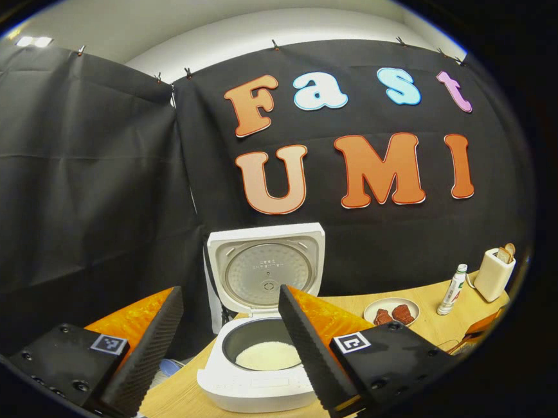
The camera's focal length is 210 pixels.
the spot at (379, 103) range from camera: 27.0 inches
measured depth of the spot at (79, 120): 15.0 inches
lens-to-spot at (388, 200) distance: 29.2 inches
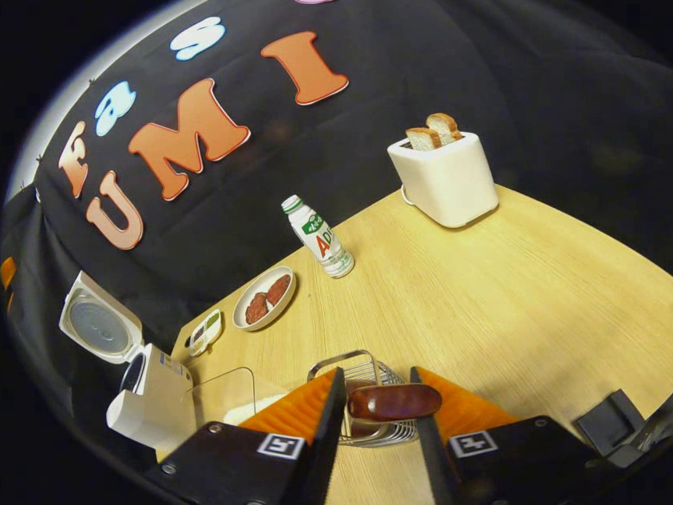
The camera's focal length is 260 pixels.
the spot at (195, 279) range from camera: 34.4 inches
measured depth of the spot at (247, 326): 20.8 inches
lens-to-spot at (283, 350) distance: 17.1 inches
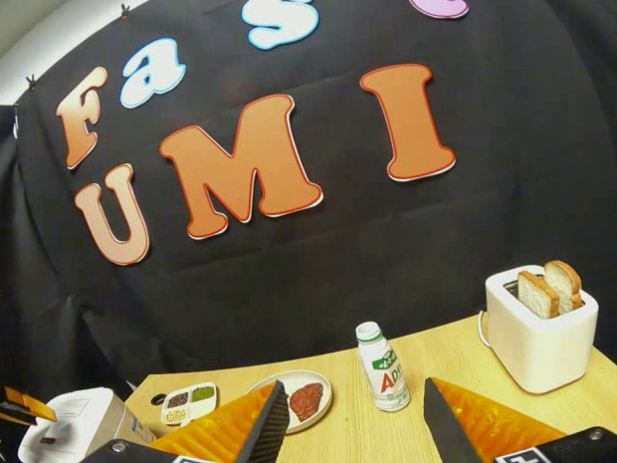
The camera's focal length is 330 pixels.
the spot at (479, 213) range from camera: 26.5 inches
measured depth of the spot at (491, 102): 24.1 inches
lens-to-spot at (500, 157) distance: 25.0 inches
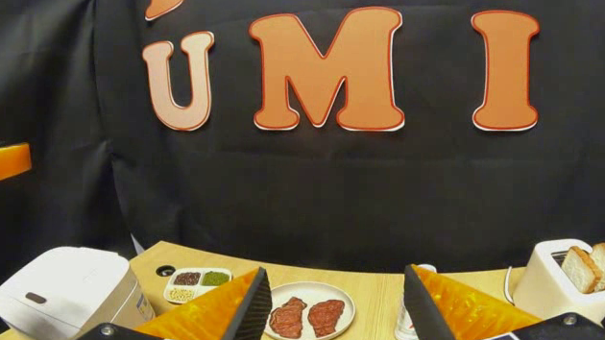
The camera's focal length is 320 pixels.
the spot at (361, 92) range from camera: 26.2 inches
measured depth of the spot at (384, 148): 27.0 inches
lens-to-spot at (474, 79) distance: 22.4 inches
